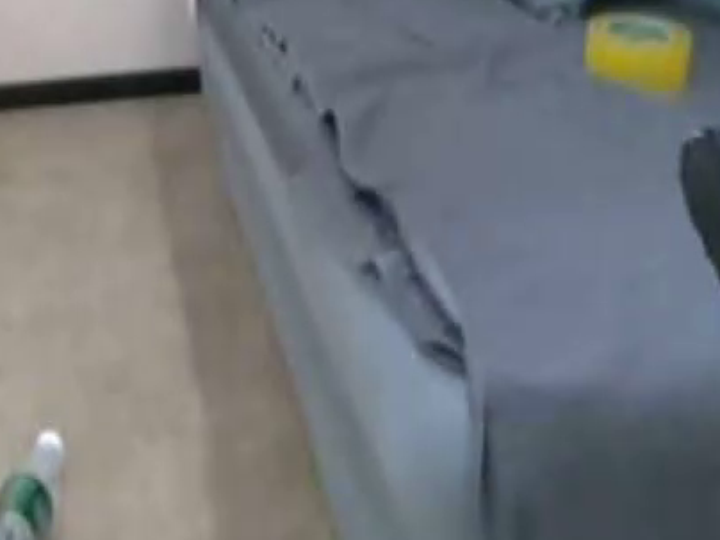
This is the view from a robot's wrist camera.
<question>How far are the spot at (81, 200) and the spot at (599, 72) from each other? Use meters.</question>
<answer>Approximately 0.936 meters</answer>
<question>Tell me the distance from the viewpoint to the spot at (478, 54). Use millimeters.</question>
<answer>Approximately 1107 millimeters</answer>
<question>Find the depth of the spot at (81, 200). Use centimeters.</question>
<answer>Approximately 155.2 centimeters</answer>
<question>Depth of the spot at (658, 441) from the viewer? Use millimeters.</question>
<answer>Approximately 596 millimeters</answer>
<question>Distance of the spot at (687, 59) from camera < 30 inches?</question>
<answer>Nope</answer>
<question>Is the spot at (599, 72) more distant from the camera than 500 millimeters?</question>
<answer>Yep</answer>
